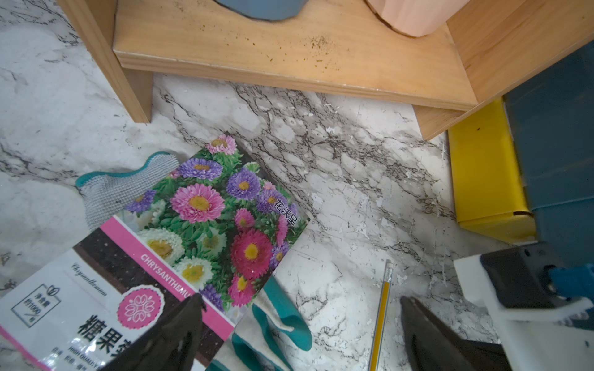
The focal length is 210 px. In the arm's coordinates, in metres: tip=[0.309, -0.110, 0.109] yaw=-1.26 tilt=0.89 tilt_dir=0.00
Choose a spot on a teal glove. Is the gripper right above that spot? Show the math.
Teal glove: at (250, 342)
Spot straight below the gripper: (263, 293)
Offset right in the image ~ -0.009 m
Offset up in the image ~ -0.029 m
Image right, in the arm's axes = (cos(yaw), sin(yaw)) = (cos(-1.26), sin(-1.26)) = (0.306, -0.952)
Image up, in the arm's axes = (-sin(yaw), cos(yaw)) = (0.952, 0.306)
Move = offset right * image right + offset up * image up = -0.009 * (0.306, -0.952) + (-0.029) * (0.952, 0.306) = (-0.030, 0.000) m
Target = tip + move = (0.309, -0.110) + (-0.030, 0.000) = (0.279, -0.110) m
Length of the move = sqrt((-0.030)**2 + 0.000**2) = 0.030 m
Lined up (within 0.02 m)? 0.030 >= 0.02, so no
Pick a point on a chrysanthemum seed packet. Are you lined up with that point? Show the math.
Chrysanthemum seed packet: at (205, 235)
Spot straight below the gripper: (263, 293)
Offset right in the image ~ -0.048 m
Offset up in the image ~ 0.040 m
Image right, in the arm's axes = (cos(yaw), sin(yaw)) = (cos(-1.26), sin(-1.26)) = (0.306, -0.952)
Image up, in the arm's axes = (-sin(yaw), cos(yaw)) = (0.952, 0.306)
Move = offset right * image right + offset up * image up = -0.048 * (0.306, -0.952) + 0.040 * (0.952, 0.306) = (0.023, 0.058) m
Target = tip + move = (0.309, -0.110) + (0.023, 0.058) = (0.332, -0.052) m
Length of the move = sqrt(0.023**2 + 0.058**2) = 0.062 m
Lined up (within 0.02 m)? 0.062 >= 0.02, so no
